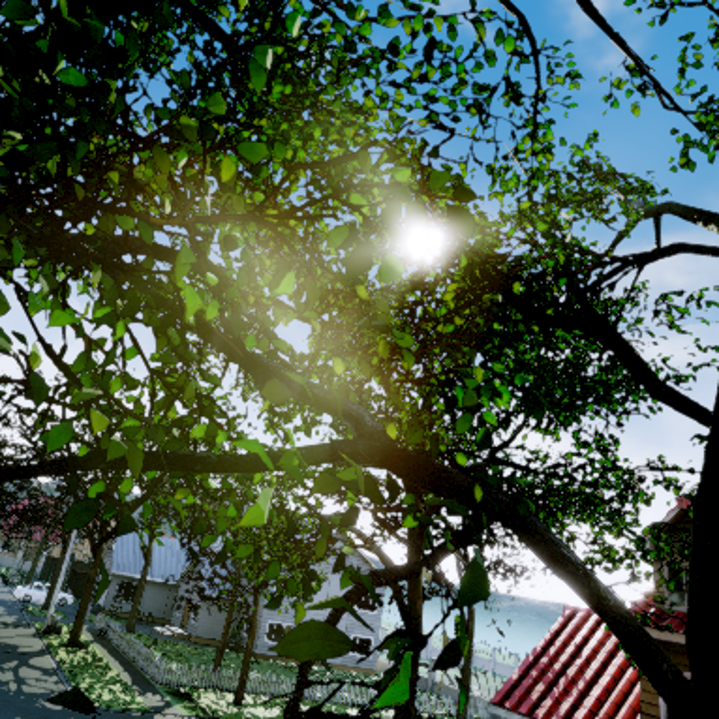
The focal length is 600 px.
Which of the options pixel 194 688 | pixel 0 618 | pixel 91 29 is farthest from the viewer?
pixel 0 618

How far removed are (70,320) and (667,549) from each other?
10.4 meters

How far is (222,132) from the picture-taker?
5.15m

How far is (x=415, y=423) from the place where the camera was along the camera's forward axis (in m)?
4.63

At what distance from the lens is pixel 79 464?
283 cm

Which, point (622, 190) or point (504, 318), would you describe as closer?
point (504, 318)

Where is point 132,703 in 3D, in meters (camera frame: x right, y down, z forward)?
(-9.37, 13.94, 24.29)

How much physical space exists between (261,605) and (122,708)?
770 inches

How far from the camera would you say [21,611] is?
42.0 meters

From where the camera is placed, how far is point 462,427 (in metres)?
4.58

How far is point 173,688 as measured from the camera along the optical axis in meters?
28.4

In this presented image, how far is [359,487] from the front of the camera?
80.1 inches

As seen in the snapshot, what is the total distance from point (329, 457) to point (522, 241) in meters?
5.98

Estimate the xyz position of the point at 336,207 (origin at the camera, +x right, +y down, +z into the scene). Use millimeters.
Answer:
(-428, -2605, 10102)

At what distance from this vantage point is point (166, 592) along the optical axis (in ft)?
164

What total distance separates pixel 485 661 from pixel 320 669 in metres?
38.1

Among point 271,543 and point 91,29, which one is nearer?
point 91,29

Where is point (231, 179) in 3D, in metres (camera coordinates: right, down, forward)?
(-0.66, -0.92, 2.96)

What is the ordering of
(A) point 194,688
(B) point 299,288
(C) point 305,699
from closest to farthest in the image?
(B) point 299,288
(A) point 194,688
(C) point 305,699

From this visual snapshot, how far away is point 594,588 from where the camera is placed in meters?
5.51

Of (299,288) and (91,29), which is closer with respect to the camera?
(91,29)

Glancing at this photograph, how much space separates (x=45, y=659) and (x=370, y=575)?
1257 inches

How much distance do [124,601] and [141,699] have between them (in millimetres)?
25321
